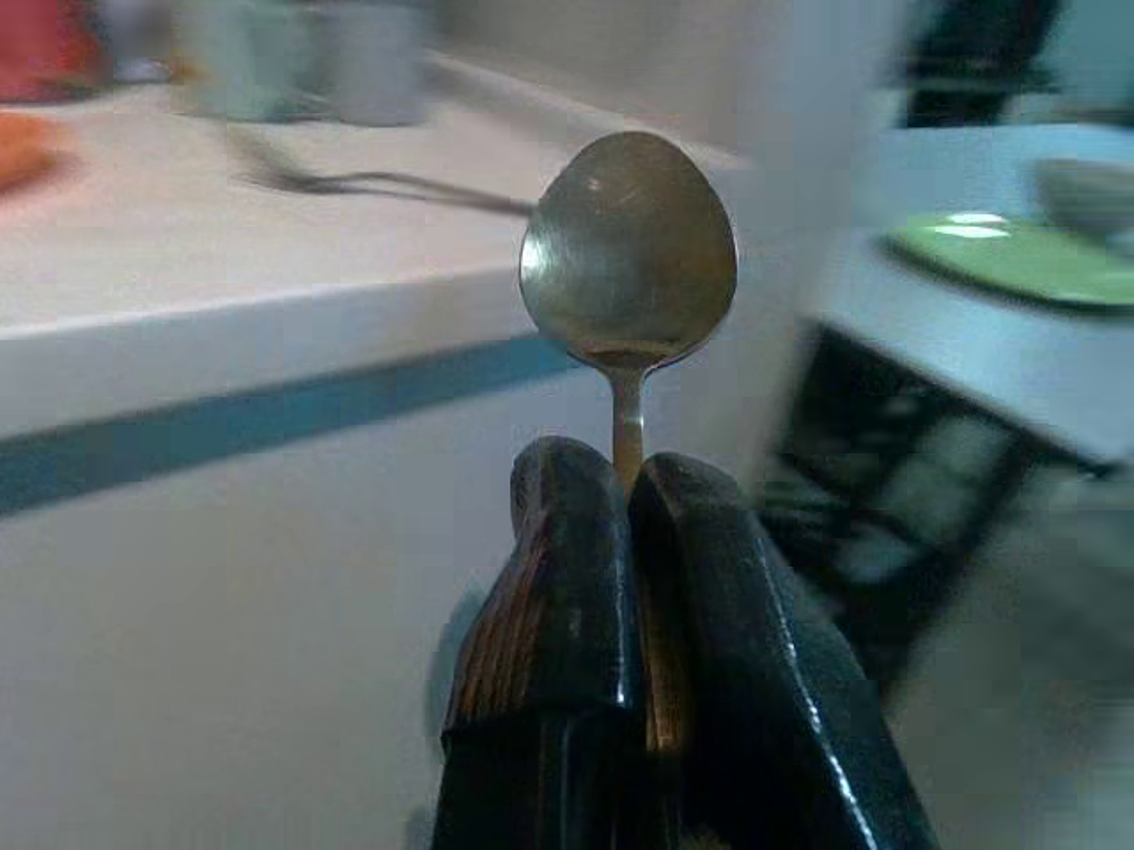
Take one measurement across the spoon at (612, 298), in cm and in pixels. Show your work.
Physical size ≈ 4.0 cm
Edges: (520, 248), (700, 346)
Apparent size = √((700 - 520)² + (346 - 248)²) = 205 px
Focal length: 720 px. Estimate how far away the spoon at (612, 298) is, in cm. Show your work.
Distance from the camera = focal length · physical size / apparent size = 720 · 4.0 / 205 = 14.0 cm
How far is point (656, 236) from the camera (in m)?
0.14
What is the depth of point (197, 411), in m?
0.25
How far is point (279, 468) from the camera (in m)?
0.29
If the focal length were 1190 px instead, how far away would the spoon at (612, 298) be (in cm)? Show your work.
Distance from the camera = focal length · physical size / apparent size = 1190 · 4.0 / 205 = 23.2 cm
